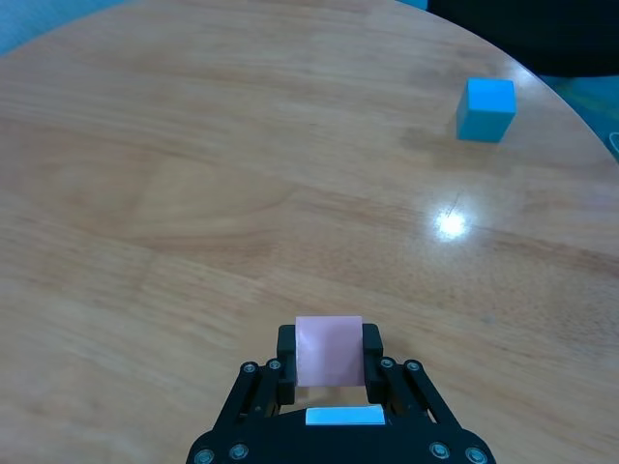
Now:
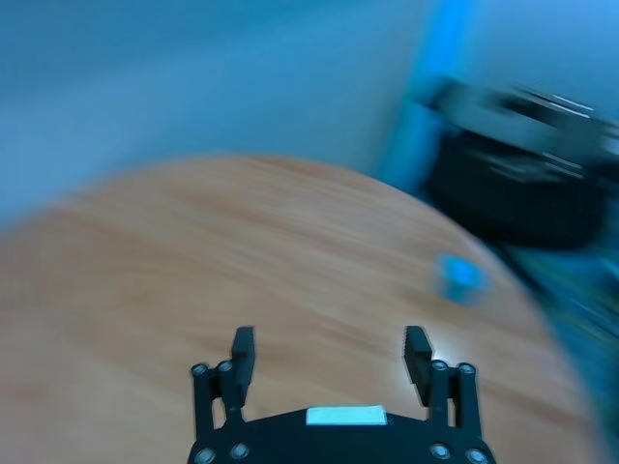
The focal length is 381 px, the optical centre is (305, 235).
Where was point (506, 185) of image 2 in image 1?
out of view
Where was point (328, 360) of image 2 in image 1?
[314, 244]
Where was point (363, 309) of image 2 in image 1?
[354, 172]
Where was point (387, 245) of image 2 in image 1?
[380, 80]
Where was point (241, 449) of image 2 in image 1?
on the gripper
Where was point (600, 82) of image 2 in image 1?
out of view
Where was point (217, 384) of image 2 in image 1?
on the gripper
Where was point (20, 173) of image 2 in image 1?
out of view
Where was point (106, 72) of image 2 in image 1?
out of view
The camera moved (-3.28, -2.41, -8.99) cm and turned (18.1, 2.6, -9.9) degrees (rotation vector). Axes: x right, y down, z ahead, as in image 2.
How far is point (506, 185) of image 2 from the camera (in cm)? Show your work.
In image 1: out of view, so can't triangulate
Depth by eye ≈ 104.6 cm
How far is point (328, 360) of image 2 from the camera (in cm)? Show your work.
In image 1: (314, 244)
Lens distortion: small
With the camera's turn undone = (314, 244) rotated by (-18.1, -2.6, 9.9) degrees = (284, 369)
Parallax in x = 284 - 328 = -44 px
Pixels from centre = 284 - 305 = -21 px
Depth = (focal length · move right - pixels from centre · move ahead) / parallax = (381 · (-3.28) - (-21) · (-8.99)) / (-44) = (-1249.68 - 188.79) / (-44) = -1438.47 / (-44) = 32.7 cm
